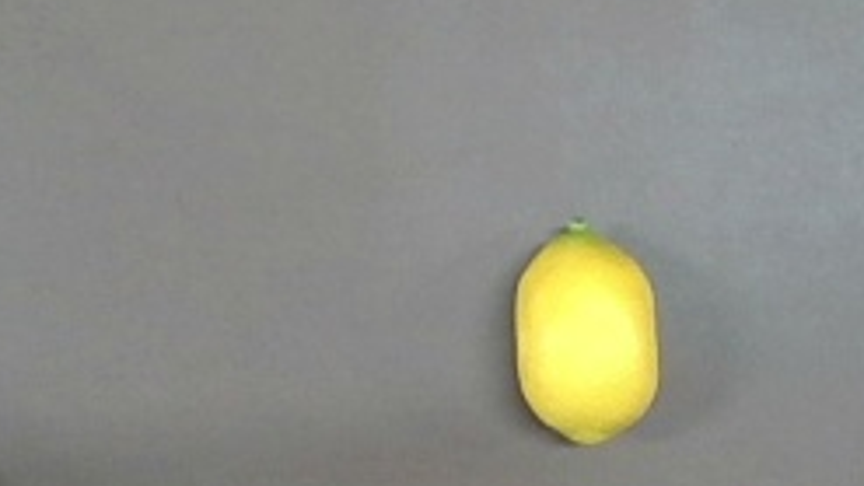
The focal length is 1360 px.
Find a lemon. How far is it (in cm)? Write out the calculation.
Position in the image: (585, 344)
Endpoints: (585, 225), (585, 442)
Apparent span = 442 - 225 = 217 px
Physical span ≈ 8.8 cm
Depth = focal length · physical span / apparent span = 1360 · 8.8 / 217 = 55.2 cm
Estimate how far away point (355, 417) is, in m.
0.60
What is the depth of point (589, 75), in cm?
58.7
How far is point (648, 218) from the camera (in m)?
0.59
